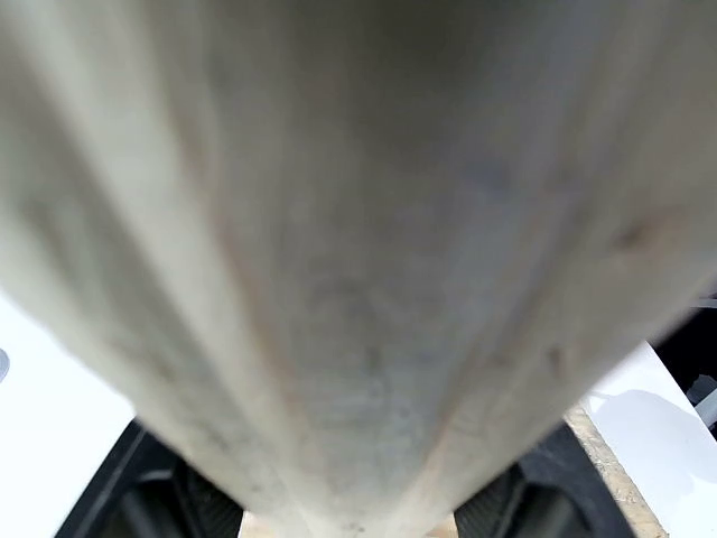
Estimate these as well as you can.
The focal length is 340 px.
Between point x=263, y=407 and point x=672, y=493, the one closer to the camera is point x=263, y=407.
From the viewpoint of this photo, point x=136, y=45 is 32 mm away.
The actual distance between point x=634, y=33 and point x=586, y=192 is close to 16 mm.
